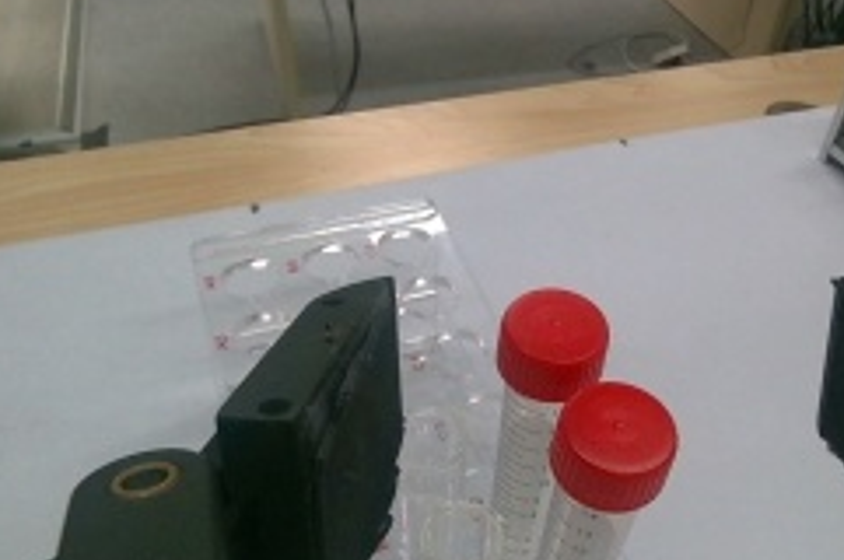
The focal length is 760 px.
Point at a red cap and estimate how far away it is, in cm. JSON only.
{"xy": [614, 439], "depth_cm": 12.8}
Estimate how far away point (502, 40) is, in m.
2.006
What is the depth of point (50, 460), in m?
0.256
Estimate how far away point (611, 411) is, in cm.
13.2
